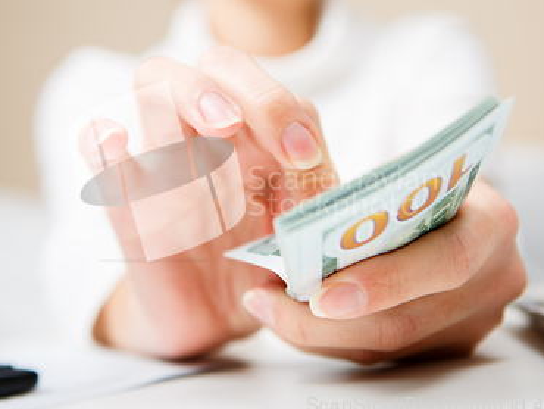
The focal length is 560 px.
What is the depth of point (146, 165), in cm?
23.5
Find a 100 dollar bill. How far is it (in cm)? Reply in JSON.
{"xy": [381, 206], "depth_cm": 17.7}
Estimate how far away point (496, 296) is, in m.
0.252
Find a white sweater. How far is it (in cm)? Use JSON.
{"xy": [327, 71], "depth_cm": 50.3}
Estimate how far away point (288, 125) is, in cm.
20.6
